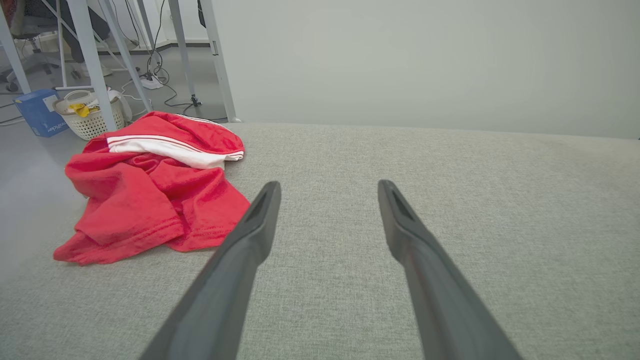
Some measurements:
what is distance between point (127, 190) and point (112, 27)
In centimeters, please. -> 111 centimeters
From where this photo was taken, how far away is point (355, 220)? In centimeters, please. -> 24 centimeters
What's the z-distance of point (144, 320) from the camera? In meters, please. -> 0.17 meters
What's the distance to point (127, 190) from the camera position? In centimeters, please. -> 21 centimeters
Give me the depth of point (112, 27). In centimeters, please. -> 91 centimeters
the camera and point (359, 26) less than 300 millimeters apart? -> No
